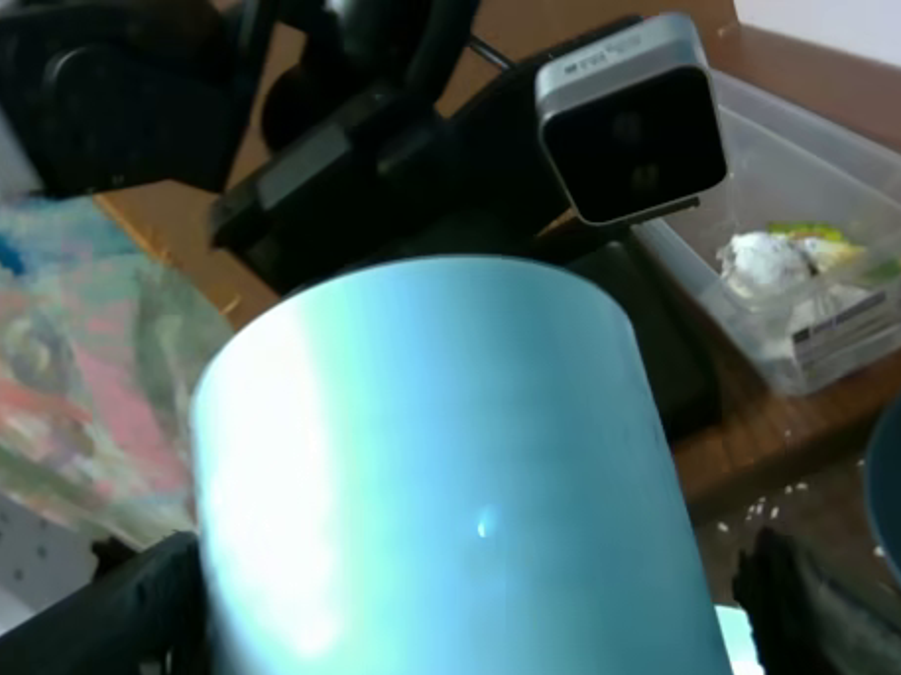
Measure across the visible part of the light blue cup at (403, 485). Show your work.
Physical size ≈ 6.6 cm
Opposite edges: (198, 489), (674, 480)
Size in pixels = sqrt((674 - 198)^2 + (489 - 480)^2) = 476 px
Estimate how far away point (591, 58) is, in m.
0.166
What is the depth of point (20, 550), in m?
0.371
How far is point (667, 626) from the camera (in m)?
0.076
